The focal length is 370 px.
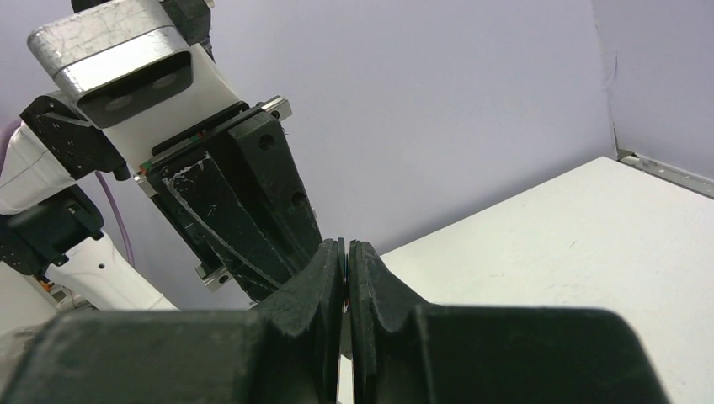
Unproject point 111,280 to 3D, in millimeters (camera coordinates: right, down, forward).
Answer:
(-292, 95, 435)

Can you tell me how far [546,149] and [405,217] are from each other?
1.021 feet

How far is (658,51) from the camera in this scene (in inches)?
21.54

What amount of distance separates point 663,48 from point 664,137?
0.16 metres

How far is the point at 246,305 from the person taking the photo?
0.81 m

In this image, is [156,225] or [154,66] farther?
[156,225]

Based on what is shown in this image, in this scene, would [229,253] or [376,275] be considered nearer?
[376,275]

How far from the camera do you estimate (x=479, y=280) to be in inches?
22.76

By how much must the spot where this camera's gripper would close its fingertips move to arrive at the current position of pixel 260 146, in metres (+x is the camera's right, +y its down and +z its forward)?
(-0.040, -0.043, 0.018)

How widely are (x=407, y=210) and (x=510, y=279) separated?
0.25 meters

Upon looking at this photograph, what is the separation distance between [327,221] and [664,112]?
612 millimetres

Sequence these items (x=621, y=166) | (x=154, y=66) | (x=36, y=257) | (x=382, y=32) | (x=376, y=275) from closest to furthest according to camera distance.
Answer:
(x=376, y=275) → (x=154, y=66) → (x=36, y=257) → (x=382, y=32) → (x=621, y=166)

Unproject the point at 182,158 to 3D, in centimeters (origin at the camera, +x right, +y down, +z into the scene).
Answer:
(-7.3, -1.8, 15.5)

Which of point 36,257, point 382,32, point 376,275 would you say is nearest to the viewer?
point 376,275

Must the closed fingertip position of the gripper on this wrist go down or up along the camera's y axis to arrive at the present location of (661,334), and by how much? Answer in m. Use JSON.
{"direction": "down", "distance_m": 0.127}

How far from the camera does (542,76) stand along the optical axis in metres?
0.66

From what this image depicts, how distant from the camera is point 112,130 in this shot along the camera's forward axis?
147 millimetres

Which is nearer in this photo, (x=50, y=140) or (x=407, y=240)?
(x=50, y=140)

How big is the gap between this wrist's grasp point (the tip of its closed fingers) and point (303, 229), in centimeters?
3.7

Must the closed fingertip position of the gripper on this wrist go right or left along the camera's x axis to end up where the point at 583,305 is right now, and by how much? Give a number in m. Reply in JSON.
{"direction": "right", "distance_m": 0.297}

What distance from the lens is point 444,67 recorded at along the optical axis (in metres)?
0.64

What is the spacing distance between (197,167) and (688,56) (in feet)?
2.20

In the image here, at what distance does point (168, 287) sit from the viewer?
77.5 centimetres

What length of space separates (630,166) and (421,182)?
39.0cm

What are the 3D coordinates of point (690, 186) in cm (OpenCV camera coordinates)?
(53.1, -2.4, 56.9)

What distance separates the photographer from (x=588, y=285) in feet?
1.59

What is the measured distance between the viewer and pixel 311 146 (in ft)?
2.22
